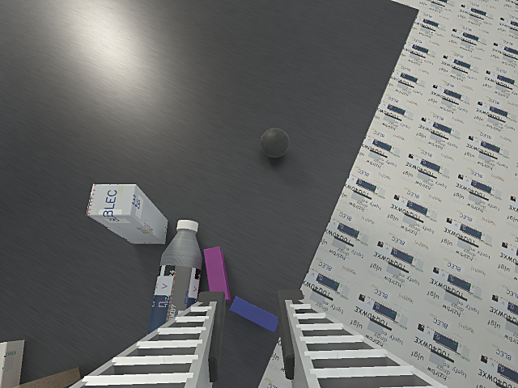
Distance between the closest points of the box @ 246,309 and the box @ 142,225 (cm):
14.2
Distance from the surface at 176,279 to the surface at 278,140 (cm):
26.2
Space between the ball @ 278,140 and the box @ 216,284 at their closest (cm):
17.8
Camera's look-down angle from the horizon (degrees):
68
